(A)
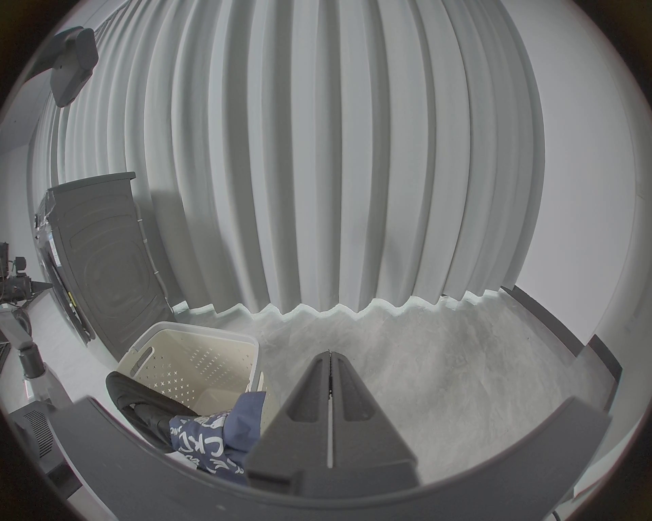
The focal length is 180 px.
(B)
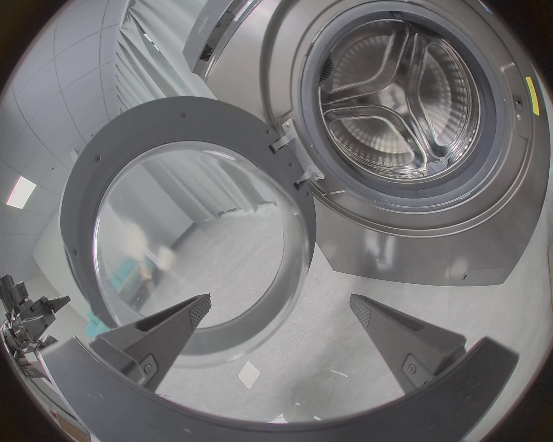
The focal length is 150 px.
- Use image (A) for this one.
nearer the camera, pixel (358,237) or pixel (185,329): pixel (185,329)
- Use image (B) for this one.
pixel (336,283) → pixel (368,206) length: 36.7 cm
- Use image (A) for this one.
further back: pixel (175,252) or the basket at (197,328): pixel (175,252)
